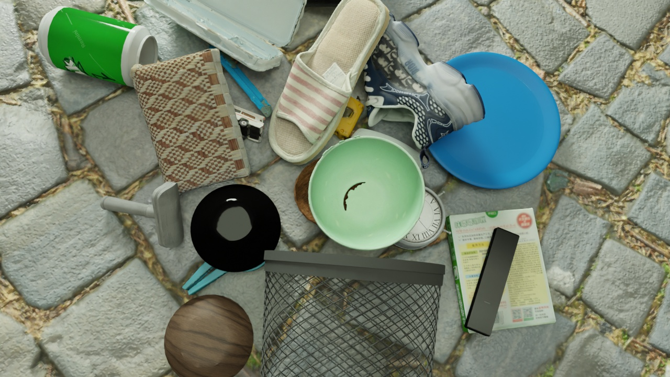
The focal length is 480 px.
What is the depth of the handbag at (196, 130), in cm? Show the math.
Opposite edges: (172, 59), (207, 186)
Real size across the view ≈ 18.4 cm
Apparent size = √((207 - 172)² + (186 - 59)²) = 132 px
Distance from the camera = focal length × real size / apparent size = 480 × 18.4 / 132 = 66.9 cm
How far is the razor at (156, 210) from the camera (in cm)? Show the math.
Opposite edges: (100, 205), (180, 205)
Real size across the view ≈ 11.0 cm
Apparent size = 180 - 100 = 80 px
Distance from the camera = focal length × real size / apparent size = 480 × 11.0 / 80 = 66.0 cm
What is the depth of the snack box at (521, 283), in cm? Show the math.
Opposite edges: (490, 211), (509, 328)
Real size across the view ≈ 17.3 cm
Apparent size = √((509 - 490)² + (328 - 211)²) = 119 px
Distance from the camera = focal length × real size / apparent size = 480 × 17.3 / 119 = 69.8 cm
